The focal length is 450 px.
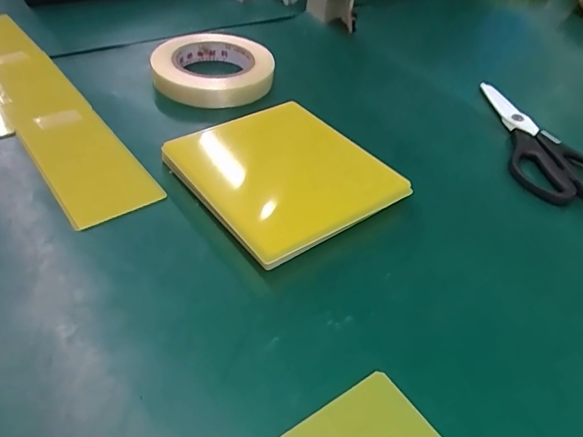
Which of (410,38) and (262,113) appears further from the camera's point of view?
(410,38)

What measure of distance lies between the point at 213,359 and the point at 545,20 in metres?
0.74

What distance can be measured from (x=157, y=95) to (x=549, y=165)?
1.133 ft

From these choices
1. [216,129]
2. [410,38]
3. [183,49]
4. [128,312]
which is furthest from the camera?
[410,38]

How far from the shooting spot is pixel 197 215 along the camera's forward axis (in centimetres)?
31.8

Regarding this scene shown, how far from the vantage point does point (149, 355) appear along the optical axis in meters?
0.24

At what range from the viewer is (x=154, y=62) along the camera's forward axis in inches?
16.93

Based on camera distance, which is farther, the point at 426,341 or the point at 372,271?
the point at 372,271

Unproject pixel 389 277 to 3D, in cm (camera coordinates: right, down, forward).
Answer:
(6.2, 3.8, 29.7)

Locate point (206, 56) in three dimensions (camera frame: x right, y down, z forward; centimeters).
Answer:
(-9.0, -17.0, 46.6)

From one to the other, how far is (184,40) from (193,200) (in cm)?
21.6

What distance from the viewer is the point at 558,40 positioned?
683 mm

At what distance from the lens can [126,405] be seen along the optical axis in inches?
8.48

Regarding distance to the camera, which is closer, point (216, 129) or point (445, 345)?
point (445, 345)

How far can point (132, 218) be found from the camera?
0.30m

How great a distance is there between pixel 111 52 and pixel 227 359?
38.2 cm

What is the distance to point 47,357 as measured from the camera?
226mm

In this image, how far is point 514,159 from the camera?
39.8cm

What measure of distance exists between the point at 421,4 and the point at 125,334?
60.0cm

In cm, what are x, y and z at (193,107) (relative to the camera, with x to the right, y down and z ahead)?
(-9.1, -10.3, 41.0)

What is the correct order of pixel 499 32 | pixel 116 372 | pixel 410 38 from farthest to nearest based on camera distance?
pixel 499 32, pixel 410 38, pixel 116 372

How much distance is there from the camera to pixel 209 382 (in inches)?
9.07

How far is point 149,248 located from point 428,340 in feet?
0.59
